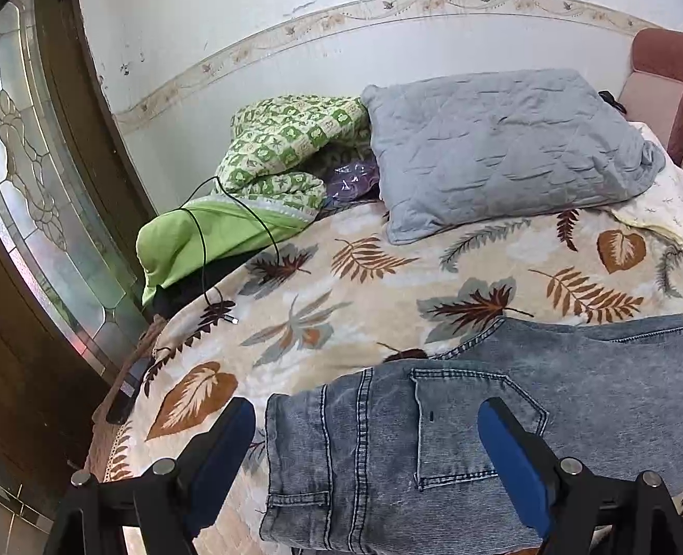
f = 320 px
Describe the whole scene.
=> A pair of grey-blue jeans lies on a bed covered with a cream blanket printed with brown and grey leaves. A grey quilted pillow and a heap of green and white patterned fabric sit at the back, near a pale wall with a decorative border. Two dark gripper arms with blue pads reach in from the bottom, and a door with patterned glass is on the left.
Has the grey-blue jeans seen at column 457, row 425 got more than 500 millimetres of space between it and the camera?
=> No.
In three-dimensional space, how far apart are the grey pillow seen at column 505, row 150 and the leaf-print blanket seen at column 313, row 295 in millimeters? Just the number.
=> 446
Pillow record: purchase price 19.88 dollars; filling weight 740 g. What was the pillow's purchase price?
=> 19.88 dollars
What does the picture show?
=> It shows two gripper arms over a bed with jeans, a grey pillow, bunched green fabric and a black cable on it.
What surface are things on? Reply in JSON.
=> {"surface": "bed", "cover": "cream blanket with leaf print"}
